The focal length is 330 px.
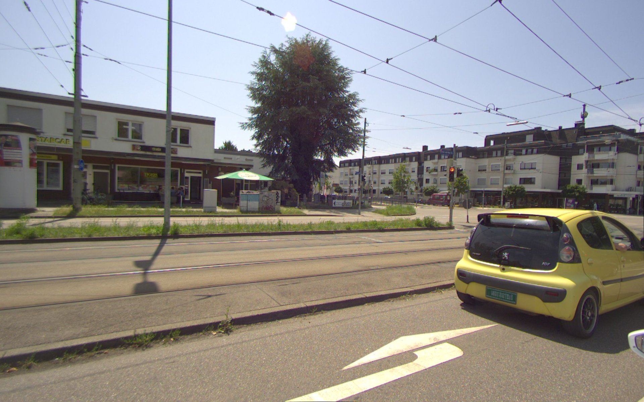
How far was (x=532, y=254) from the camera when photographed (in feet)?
13.2

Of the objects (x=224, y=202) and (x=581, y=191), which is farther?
(x=581, y=191)

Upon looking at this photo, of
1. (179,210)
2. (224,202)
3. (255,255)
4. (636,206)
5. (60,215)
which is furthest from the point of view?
(636,206)

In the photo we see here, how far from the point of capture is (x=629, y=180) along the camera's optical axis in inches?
2329

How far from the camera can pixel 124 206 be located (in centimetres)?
1895

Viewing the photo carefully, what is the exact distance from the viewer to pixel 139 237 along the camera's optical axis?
923 cm

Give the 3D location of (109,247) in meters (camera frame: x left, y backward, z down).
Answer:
(5.14, -7.90, 1.01)

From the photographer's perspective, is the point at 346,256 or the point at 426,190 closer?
the point at 346,256

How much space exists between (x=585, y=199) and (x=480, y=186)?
17825 millimetres

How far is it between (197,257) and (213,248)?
1301mm

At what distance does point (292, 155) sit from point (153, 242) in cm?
3043

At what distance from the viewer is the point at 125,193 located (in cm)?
2567

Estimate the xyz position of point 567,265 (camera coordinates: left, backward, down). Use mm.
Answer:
(-2762, -3758, 675)

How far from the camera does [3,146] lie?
15.5 metres

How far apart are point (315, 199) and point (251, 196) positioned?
13854 millimetres

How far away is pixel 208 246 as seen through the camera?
27.9ft

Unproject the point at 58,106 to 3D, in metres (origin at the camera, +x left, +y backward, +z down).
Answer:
(17.58, -21.82, -6.18)

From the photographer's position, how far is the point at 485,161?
70.9 metres

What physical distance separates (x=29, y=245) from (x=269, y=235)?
5.98 metres

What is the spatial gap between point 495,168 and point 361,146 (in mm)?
38598

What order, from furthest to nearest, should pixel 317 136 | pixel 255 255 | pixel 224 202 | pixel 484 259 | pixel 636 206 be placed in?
pixel 636 206 → pixel 317 136 → pixel 224 202 → pixel 255 255 → pixel 484 259

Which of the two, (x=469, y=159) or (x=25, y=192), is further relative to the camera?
(x=469, y=159)

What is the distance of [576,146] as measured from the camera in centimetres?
6226
